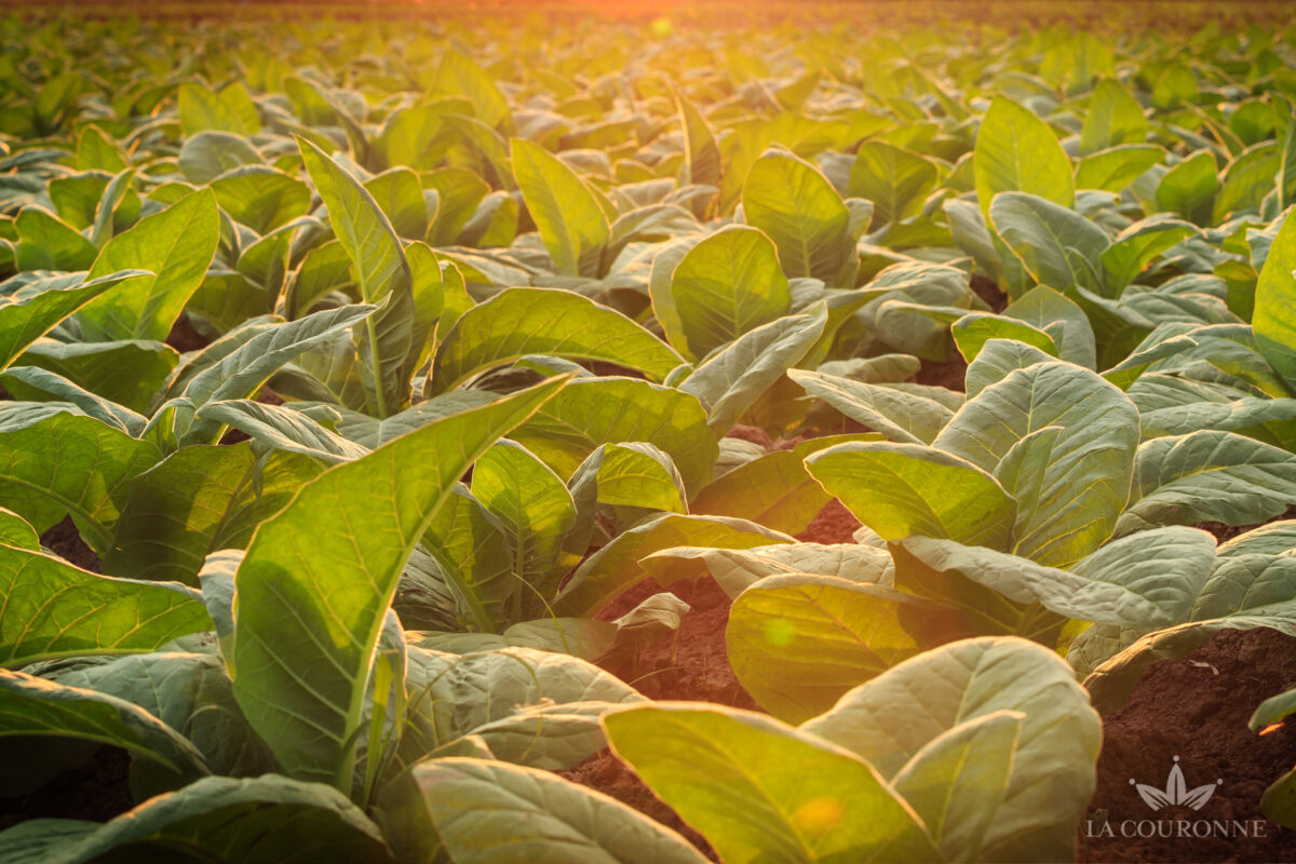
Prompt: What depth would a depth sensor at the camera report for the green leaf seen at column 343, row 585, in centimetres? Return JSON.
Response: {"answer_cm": 79.5}

